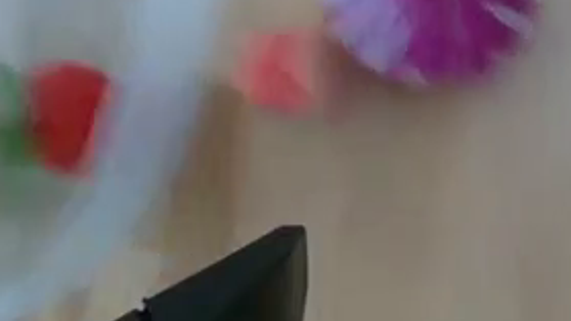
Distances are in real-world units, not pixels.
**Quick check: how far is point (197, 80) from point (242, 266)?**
12.8 centimeters

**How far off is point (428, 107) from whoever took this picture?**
19.1 centimeters

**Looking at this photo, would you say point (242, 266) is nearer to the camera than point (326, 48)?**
Yep

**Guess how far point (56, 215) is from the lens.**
22.6 centimeters

